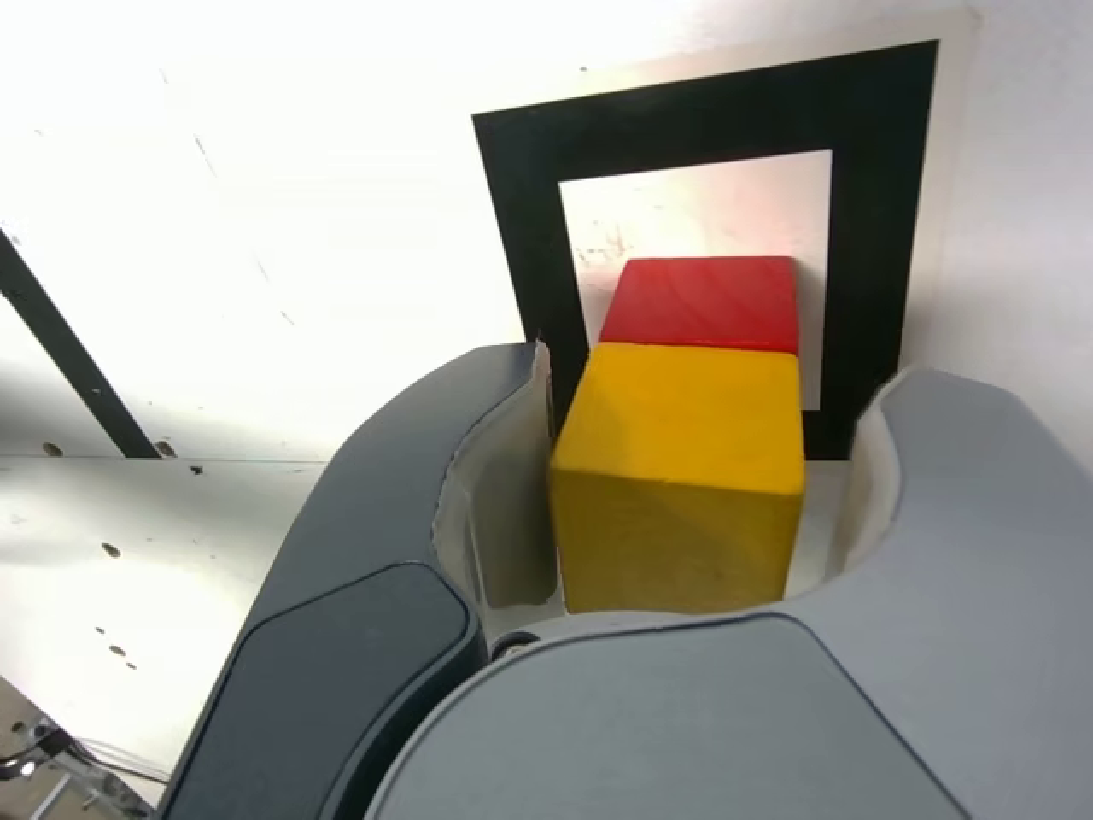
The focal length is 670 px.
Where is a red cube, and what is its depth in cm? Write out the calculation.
Location: (735, 303)
Edge pixels: (615, 293), (795, 306)
Size in the image = sqrt((795 - 615)^2 + (306 - 293)^2) = 180 px
Real size: about 3.9 cm
Depth = focal length * real size / size in the image = 670 * 3.9 / 180 = 14.5 cm
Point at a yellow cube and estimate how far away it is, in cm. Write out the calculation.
Location: (677, 465)
Edge pixels: (550, 476), (803, 480)
Size in the image = sqrt((803 - 550)^2 + (480 - 476)^2) = 253 px
Real size: about 4.0 cm
Depth = focal length * real size / size in the image = 670 * 4.0 / 253 = 10.6 cm
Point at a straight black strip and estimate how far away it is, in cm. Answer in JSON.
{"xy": [130, 439], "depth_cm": 26.9}
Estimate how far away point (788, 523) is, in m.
0.105
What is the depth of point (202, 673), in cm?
39.5
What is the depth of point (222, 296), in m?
0.210
